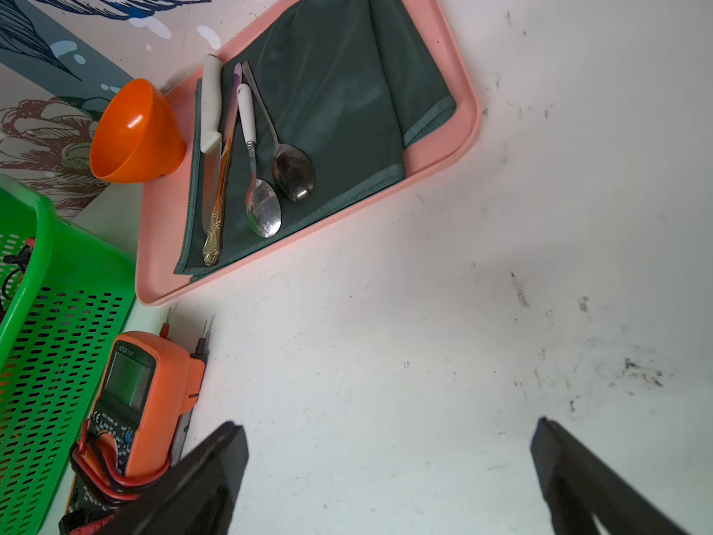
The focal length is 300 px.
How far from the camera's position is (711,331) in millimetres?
126

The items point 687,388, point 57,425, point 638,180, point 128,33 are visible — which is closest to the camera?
point 687,388

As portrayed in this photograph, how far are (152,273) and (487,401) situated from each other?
363 millimetres

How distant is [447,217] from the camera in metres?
0.205

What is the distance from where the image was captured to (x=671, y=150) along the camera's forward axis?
5.81 inches

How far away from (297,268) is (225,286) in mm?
86

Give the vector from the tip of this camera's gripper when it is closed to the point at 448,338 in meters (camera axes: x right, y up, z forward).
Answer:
(0.049, 0.008, 0.093)

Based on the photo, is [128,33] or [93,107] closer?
[128,33]

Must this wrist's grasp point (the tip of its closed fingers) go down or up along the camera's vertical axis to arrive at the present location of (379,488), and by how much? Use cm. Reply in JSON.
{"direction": "down", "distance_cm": 8.0}

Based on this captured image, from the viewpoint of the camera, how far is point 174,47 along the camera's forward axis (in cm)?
40.4

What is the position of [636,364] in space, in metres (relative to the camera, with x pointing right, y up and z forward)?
(0.142, -0.046, 0.138)

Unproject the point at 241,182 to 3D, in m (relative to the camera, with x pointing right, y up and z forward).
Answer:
(-0.112, 0.079, 0.310)

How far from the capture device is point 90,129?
1.517ft

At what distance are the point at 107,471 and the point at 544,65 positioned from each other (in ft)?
1.395

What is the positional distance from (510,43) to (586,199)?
126 mm

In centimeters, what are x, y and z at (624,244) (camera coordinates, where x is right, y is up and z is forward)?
(14.8, 1.2, 15.0)

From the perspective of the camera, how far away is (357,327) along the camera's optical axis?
0.222 m

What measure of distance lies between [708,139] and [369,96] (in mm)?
216

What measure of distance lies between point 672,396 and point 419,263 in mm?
146

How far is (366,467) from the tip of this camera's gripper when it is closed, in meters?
0.124

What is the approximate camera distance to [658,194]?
0.482 feet

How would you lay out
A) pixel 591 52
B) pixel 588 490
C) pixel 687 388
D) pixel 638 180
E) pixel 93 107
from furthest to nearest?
pixel 93 107, pixel 591 52, pixel 638 180, pixel 687 388, pixel 588 490

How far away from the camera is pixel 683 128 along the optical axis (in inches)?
5.78

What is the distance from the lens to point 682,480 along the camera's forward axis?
0.122 meters

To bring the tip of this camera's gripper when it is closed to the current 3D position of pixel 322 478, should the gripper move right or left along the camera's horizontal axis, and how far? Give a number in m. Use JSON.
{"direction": "left", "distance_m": 0.032}

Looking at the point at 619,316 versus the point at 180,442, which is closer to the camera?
the point at 619,316

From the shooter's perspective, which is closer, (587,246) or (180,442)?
(587,246)
